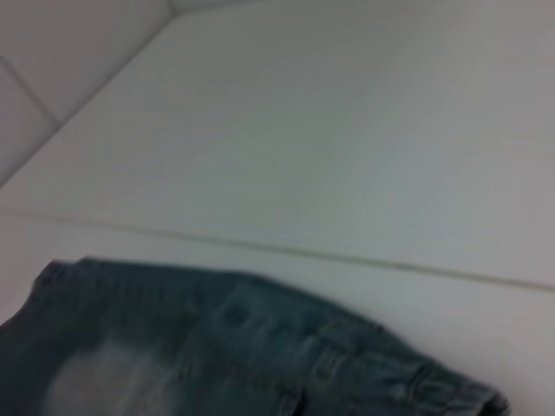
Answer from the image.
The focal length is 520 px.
- How far does pixel x=285, y=208 lie from the point of view of this shot, in centimeters? Leave out the unit.
= 53.4
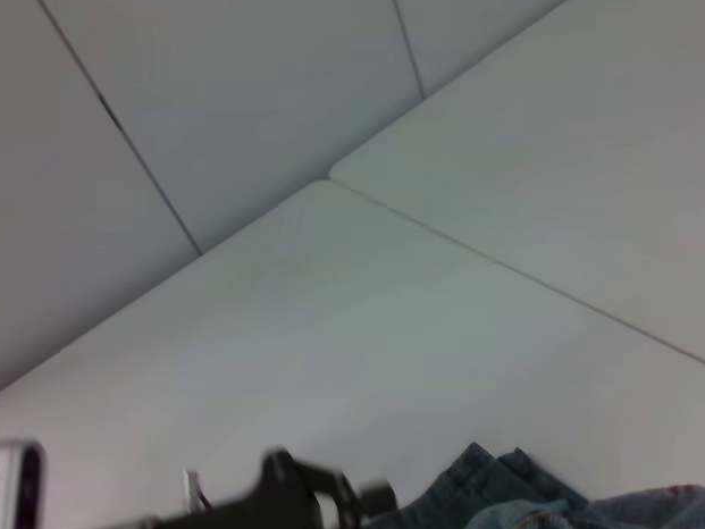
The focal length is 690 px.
- How far does pixel x=228, y=48 lie from the point of view of this shot, in centimeters? Leave out the unit.
= 78.3
